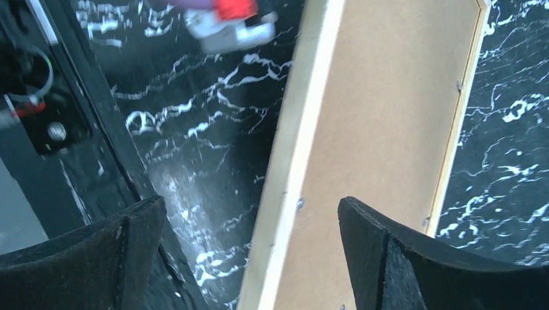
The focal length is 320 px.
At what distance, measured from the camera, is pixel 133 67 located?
1.325ft

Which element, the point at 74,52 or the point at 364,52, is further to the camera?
the point at 74,52

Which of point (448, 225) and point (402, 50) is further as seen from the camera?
point (448, 225)

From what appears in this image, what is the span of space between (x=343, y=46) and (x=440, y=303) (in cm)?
20.4

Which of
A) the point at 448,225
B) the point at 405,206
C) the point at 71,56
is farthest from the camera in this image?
the point at 448,225

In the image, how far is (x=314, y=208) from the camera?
0.781 ft

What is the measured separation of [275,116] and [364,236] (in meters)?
0.328

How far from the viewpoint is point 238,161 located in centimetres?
42.3

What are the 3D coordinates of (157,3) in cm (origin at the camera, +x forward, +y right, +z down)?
(40.6, -15.0, -19.5)

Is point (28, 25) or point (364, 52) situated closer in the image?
point (364, 52)

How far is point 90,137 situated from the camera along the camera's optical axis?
0.399 meters

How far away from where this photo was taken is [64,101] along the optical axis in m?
0.392

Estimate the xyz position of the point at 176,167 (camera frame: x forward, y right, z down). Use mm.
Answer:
(413, -130, 16)

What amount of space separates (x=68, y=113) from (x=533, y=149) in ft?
2.156

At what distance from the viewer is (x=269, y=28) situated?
171mm

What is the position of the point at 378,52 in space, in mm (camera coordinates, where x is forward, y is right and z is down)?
(272, 88, -87)

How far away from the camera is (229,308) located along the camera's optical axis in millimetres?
424

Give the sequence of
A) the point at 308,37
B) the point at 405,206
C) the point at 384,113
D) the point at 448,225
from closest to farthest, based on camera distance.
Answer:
the point at 308,37, the point at 384,113, the point at 405,206, the point at 448,225

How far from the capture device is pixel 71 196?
0.395m

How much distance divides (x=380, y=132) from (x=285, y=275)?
0.514 feet

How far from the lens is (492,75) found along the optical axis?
0.468 m

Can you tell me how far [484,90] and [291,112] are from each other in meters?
0.398

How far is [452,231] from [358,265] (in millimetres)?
421
